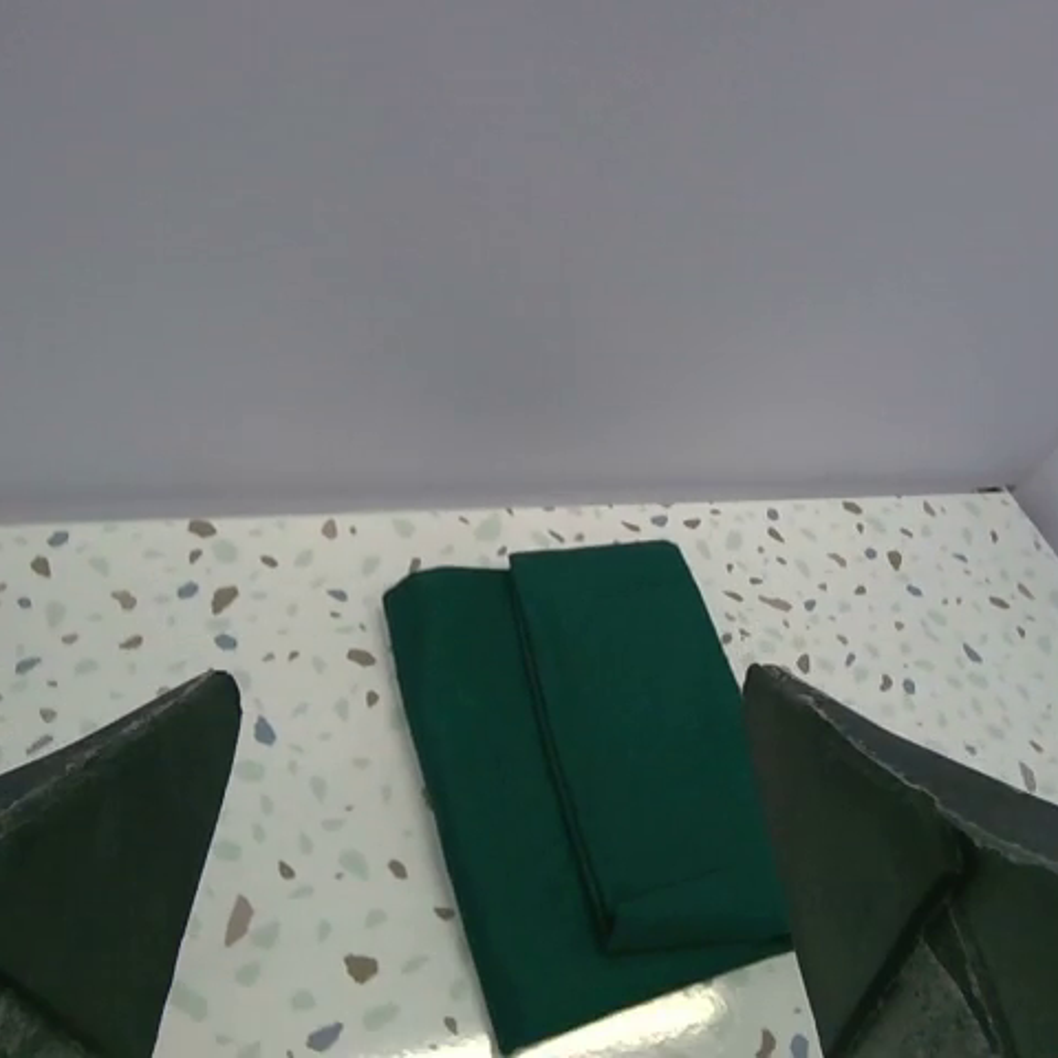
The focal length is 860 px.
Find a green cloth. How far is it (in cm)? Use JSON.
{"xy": [571, 695], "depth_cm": 60.4}
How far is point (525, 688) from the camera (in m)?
0.607
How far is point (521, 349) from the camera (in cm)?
62.2
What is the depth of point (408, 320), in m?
0.577
